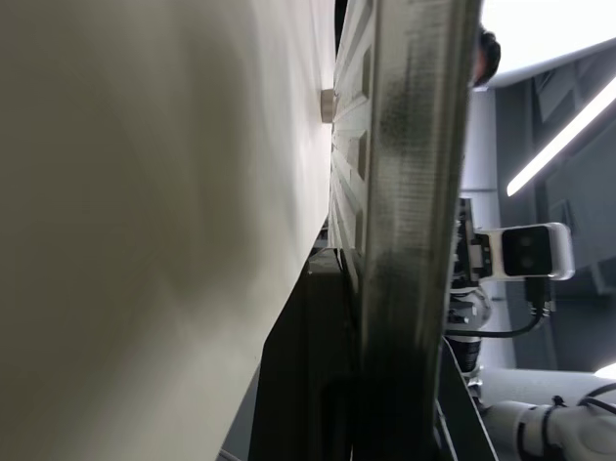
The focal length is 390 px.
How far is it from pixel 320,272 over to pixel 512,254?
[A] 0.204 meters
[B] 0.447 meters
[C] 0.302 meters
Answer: [C] 0.302 meters
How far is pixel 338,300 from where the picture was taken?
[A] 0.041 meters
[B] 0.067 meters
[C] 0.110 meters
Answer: [B] 0.067 meters
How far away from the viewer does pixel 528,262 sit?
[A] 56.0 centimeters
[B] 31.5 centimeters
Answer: [B] 31.5 centimeters
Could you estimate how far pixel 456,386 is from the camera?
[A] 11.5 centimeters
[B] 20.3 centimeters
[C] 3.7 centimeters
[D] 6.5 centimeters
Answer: [D] 6.5 centimeters
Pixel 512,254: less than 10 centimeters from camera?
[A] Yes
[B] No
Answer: [B] No
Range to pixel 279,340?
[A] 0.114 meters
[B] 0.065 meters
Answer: [B] 0.065 meters
